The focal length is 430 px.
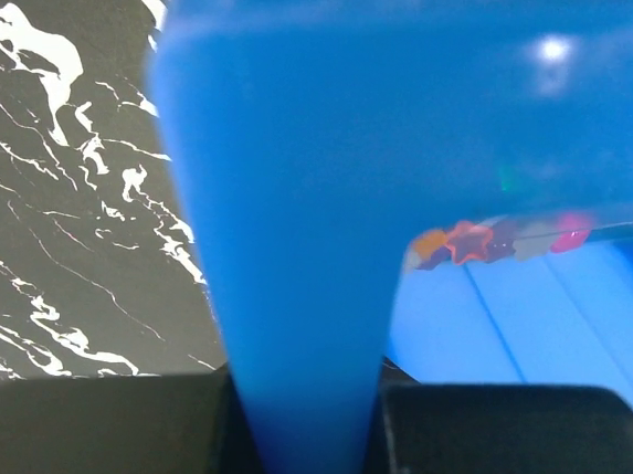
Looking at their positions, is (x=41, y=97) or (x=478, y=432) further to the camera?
(x=41, y=97)

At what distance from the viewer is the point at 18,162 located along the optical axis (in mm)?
202

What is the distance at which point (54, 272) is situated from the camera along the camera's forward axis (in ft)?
0.83

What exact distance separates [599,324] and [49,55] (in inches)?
9.71

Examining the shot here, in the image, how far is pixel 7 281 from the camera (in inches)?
10.08

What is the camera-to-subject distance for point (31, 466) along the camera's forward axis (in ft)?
0.10

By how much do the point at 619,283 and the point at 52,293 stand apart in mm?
307

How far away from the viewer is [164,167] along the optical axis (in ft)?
0.68

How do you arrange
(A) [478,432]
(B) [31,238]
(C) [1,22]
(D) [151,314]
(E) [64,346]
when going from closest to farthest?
(A) [478,432] → (C) [1,22] → (B) [31,238] → (D) [151,314] → (E) [64,346]

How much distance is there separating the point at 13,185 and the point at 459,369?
0.22m

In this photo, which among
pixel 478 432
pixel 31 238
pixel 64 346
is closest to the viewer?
pixel 478 432

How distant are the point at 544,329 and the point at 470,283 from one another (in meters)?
0.04

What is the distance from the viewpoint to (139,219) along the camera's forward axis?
0.23m

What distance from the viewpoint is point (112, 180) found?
0.689 ft

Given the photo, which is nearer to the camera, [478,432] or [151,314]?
[478,432]

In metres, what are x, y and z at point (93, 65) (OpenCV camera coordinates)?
(-0.088, -0.068, 0.173)

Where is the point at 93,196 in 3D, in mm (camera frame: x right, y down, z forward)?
(-111, -20, 216)

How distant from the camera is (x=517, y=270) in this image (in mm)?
190

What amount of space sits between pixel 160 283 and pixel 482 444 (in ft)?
0.83

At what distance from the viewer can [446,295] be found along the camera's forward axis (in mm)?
181

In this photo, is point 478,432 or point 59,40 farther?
point 59,40

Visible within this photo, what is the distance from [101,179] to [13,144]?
3.8 centimetres

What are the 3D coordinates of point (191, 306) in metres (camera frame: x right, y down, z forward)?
(-0.080, 0.045, 0.276)
